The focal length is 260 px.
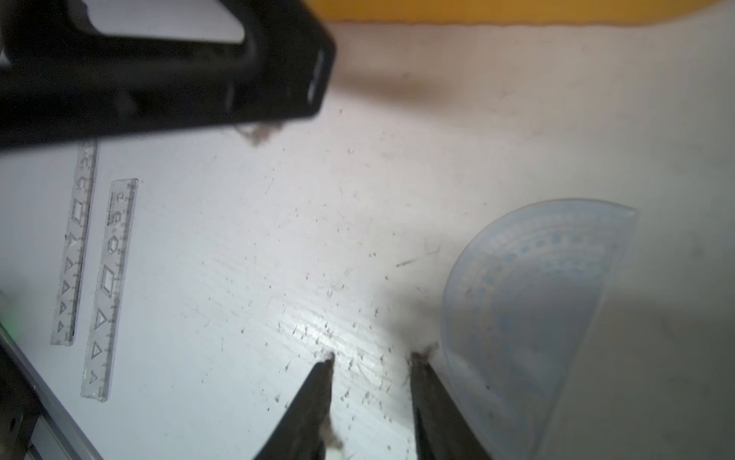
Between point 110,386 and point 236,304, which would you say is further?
point 110,386

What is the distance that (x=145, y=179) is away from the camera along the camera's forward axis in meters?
0.207

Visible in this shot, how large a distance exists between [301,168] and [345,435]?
0.139 m

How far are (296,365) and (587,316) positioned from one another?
141 mm

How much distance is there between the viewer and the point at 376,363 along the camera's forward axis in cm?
13.1

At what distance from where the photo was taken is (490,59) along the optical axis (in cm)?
13.1

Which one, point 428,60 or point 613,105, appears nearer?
point 613,105

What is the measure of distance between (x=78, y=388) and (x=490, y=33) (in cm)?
36.4

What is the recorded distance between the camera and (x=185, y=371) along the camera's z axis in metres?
0.169

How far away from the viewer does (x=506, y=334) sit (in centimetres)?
11.5

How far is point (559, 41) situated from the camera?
12.1 centimetres

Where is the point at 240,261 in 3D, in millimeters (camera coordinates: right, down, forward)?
(-82, 20, 166)

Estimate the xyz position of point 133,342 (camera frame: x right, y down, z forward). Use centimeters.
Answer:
(-17.2, 7.8, 18.9)

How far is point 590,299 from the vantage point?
0.351 ft

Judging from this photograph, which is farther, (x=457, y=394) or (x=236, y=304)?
(x=236, y=304)

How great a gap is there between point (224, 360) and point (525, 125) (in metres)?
0.208

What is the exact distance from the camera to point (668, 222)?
0.334ft
